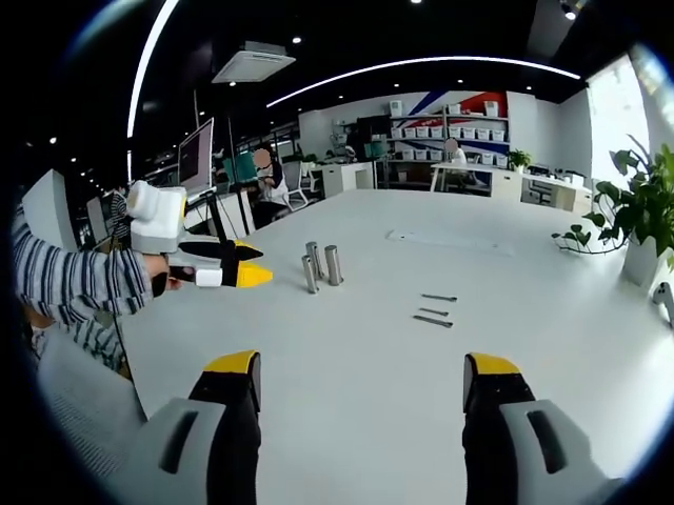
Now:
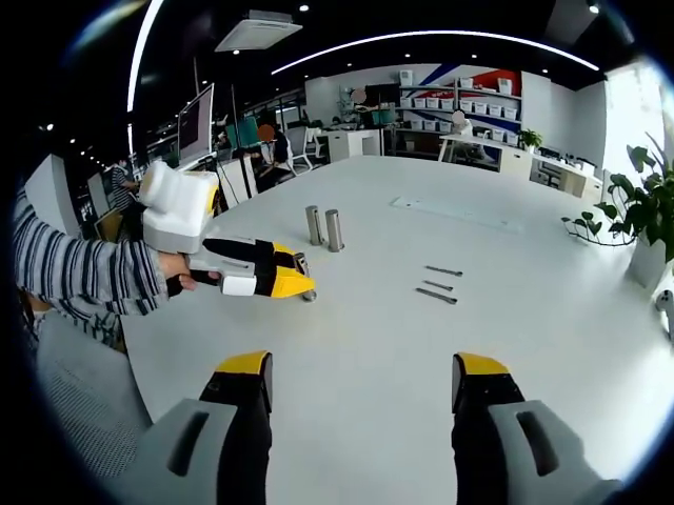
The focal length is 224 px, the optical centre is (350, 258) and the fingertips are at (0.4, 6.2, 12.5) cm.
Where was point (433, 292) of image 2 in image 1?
[429, 318]
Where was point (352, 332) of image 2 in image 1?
[353, 359]
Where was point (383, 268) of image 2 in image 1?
[381, 299]
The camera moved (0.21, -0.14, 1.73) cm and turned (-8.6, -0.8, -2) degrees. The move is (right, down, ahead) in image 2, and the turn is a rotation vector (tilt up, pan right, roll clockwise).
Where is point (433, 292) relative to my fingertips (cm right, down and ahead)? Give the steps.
In image 1: (429, 318)
Lens distortion: small
With the camera's turn undone = (429, 318) rotated by (8.6, 0.8, 2) degrees = (429, 286)
Disparity in y = 286 - 292 = -6 px, too small to triangulate
Depth by eye: about 25.9 cm
Right of the camera: about 10.1 cm
Down from the camera: about 4.2 cm
From the fingertips = (right, down, depth) - fingertips = (10.1, 4.2, 25.9) - (0.4, 6.2, 12.5) = (9.7, -2.0, 13.4) cm
Between the fingers? no
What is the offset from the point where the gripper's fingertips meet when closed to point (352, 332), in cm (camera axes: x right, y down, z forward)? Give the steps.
In image 1: (353, 359)
Lens distortion: too large to triangulate
Depth by eye: about 22.3 cm
Right of the camera: about 0.2 cm
Down from the camera: about 7.8 cm
From the fingertips = (right, down, depth) - fingertips = (0.2, 7.8, 22.3) - (0.4, 6.2, 12.5) = (-0.2, 1.6, 9.8) cm
Between the fingers? no
